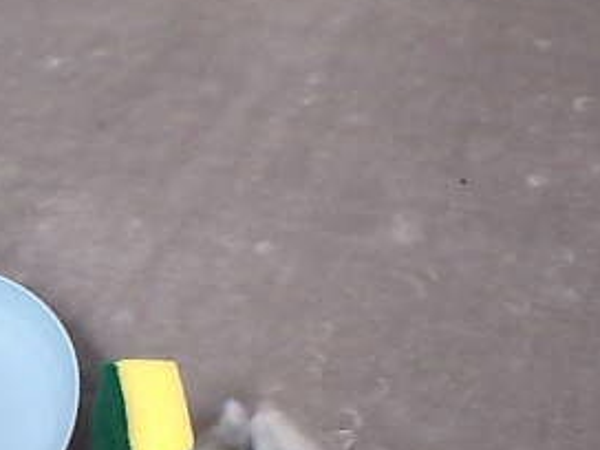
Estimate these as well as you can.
Question: How far from the camera would you say the surface at column 457, row 60 is?
Answer: Estimated at 662 millimeters.

Question: Tell me the distance between the camera and the surface at column 402, row 325.
Answer: It's roughly 480 millimeters from the lens.

Question: How much more depth does the surface at column 67, row 190 have than the surface at column 402, row 327?
Answer: Estimated 87 millimeters.

